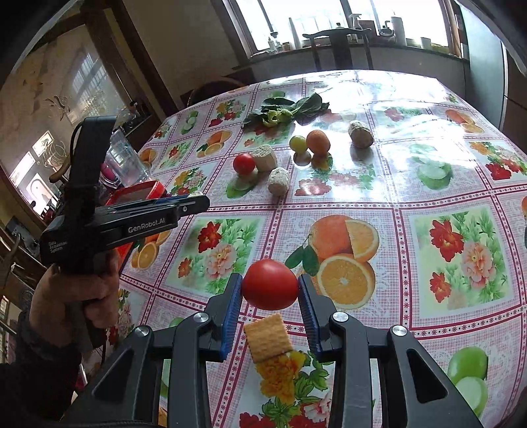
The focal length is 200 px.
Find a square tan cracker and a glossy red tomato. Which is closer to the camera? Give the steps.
Square tan cracker: at (267, 337), depth ≈ 14.0 cm
Glossy red tomato: at (270, 285), depth ≈ 10.8 cm
Compare the depths: 10.8 < 14.0
Closer to the camera: glossy red tomato
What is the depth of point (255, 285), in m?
0.11
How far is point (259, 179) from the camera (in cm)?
26.5
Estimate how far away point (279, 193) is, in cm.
22.6
